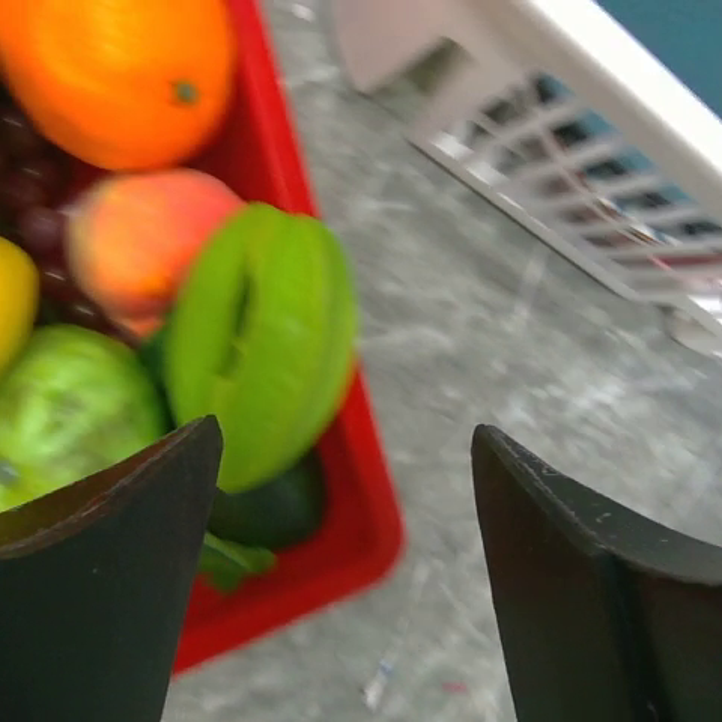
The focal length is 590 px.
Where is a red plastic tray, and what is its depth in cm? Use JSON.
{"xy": [254, 154], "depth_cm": 22.0}
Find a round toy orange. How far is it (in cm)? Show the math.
Position in the image: (124, 81)
Edge pixels: (8, 84), (232, 84)
Size in the image = 232 - 8 = 224 px
True size ≈ 6.8 cm
Depth = focal length · true size / size in the image = 590 · 6.8 / 224 = 17.9 cm
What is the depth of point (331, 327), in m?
0.194
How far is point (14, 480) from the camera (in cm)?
17.2
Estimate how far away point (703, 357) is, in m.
0.400
